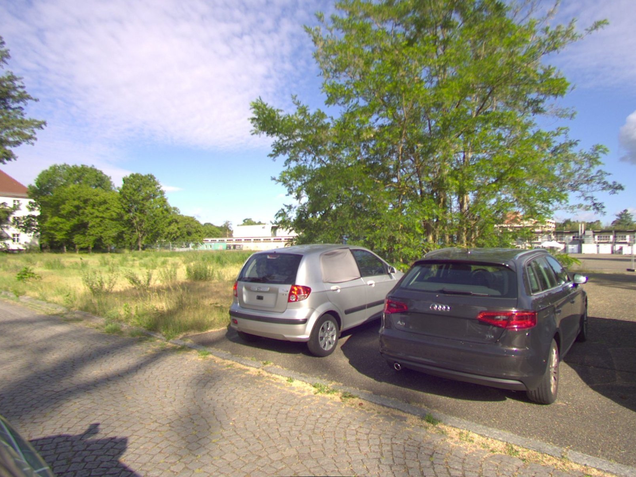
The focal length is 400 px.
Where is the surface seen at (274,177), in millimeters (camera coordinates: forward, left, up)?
(12573, 1392, 1866)

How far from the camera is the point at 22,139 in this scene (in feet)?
166

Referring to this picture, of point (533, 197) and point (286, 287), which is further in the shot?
point (533, 197)

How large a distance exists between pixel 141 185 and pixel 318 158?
51686mm

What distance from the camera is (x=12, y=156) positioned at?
50229mm

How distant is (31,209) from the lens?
7599 centimetres

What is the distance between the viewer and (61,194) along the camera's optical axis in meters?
62.7

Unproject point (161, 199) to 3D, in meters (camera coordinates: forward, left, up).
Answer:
(56.90, 22.26, 5.42)

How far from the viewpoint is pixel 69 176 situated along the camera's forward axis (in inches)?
3081

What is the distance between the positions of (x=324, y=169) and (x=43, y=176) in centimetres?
8945

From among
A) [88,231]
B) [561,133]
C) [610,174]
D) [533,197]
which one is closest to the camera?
[561,133]

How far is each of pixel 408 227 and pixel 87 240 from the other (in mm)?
67558

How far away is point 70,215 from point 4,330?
221ft

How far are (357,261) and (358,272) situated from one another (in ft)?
0.58

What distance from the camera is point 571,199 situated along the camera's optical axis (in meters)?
10.4

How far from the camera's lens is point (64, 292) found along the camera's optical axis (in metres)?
11.5

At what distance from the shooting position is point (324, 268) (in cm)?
550

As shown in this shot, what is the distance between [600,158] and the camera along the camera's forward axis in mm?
9968

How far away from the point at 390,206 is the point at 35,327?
764 centimetres

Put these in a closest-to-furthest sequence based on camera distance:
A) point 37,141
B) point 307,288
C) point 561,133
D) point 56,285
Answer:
point 307,288, point 561,133, point 56,285, point 37,141

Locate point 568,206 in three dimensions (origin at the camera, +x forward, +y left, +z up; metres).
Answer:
(12.54, -7.99, 1.01)

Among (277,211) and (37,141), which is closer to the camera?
(277,211)

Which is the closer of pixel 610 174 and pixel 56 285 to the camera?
pixel 56 285
